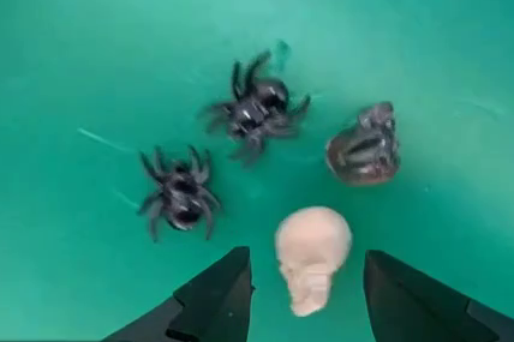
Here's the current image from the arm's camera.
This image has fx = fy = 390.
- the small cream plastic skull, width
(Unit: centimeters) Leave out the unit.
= 1.8
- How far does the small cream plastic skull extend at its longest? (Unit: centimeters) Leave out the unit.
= 3.0
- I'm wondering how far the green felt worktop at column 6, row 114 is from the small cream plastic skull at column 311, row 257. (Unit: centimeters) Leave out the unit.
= 10.7
